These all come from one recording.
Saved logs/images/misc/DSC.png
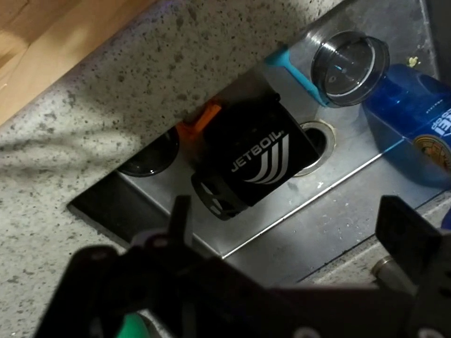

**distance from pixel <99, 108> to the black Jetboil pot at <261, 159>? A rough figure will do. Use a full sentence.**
The Euclidean distance from pixel <99, 108> to the black Jetboil pot at <261, 159> measures 24 cm.

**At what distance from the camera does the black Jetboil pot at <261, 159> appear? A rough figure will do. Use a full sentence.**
The depth of the black Jetboil pot at <261, 159> is 48 cm.

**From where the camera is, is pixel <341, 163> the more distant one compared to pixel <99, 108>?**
yes

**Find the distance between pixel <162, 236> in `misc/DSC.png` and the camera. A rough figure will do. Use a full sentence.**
Measured from the camera, pixel <162, 236> in `misc/DSC.png` is 12 cm away.

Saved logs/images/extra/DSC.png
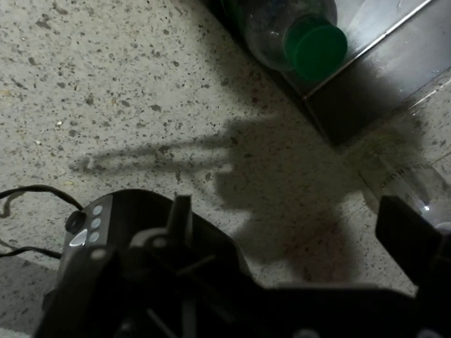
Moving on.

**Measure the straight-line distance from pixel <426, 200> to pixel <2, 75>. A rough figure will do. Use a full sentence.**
Pixel <2, 75> lies at a distance from pixel <426, 200> of about 46 cm.

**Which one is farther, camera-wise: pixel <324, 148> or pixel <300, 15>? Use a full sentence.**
Seen from the camera, of pixel <324, 148> and pixel <300, 15> the further one is pixel <324, 148>.

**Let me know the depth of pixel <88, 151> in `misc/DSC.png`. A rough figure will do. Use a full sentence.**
The camera depth at pixel <88, 151> in `misc/DSC.png` is 33 cm.

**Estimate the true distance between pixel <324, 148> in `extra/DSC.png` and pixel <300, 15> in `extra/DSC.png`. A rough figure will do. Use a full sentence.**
The distance separating pixel <324, 148> in `extra/DSC.png` and pixel <300, 15> in `extra/DSC.png` is roughly 22 cm.

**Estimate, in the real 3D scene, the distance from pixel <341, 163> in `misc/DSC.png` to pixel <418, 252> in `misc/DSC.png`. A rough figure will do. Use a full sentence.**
distance from pixel <341, 163> in `misc/DSC.png` to pixel <418, 252> in `misc/DSC.png` is roughly 55 cm

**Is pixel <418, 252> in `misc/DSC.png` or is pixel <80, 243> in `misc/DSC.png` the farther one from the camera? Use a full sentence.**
From the camera's viewpoint, the farther of pixel <418, 252> in `misc/DSC.png` and pixel <80, 243> in `misc/DSC.png` is pixel <80, 243> in `misc/DSC.png`.

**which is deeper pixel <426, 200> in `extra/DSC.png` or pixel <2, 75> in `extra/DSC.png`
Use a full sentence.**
Out of pixel <426, 200> in `extra/DSC.png` and pixel <2, 75> in `extra/DSC.png`, the one further from the camera is pixel <426, 200> in `extra/DSC.png`.

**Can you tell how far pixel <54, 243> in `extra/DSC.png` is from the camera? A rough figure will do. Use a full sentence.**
From where the picture was taken, pixel <54, 243> in `extra/DSC.png` is about 49 cm away.

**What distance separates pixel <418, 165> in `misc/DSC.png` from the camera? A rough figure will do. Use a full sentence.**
Pixel <418, 165> in `misc/DSC.png` appears at a camera distance of 62 cm.

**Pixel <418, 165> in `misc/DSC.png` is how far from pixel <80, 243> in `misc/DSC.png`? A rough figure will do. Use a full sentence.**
The vector from pixel <80, 243> in `misc/DSC.png` to pixel <418, 165> in `misc/DSC.png` has a length of 57 cm.

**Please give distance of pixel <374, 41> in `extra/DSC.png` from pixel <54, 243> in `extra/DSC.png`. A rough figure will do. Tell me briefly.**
Straight-line distance, pixel <374, 41> in `extra/DSC.png` to pixel <54, 243> in `extra/DSC.png`: 56 cm.

